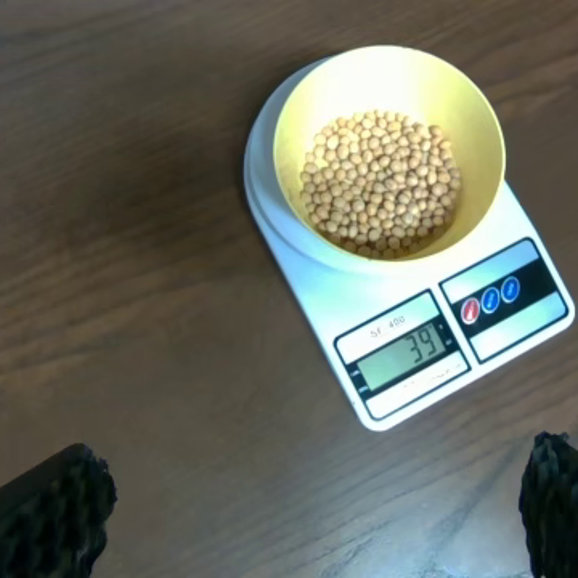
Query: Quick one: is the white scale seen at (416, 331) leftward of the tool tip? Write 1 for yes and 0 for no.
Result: 0
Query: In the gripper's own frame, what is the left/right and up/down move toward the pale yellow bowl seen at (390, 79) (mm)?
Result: right by 41 mm, up by 50 mm
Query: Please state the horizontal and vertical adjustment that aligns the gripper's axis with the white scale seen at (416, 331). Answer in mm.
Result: right by 59 mm, down by 88 mm
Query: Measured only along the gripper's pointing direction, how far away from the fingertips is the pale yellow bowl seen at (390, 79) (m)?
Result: ~0.245 m
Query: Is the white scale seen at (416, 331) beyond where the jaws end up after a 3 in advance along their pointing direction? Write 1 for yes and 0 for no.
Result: 1
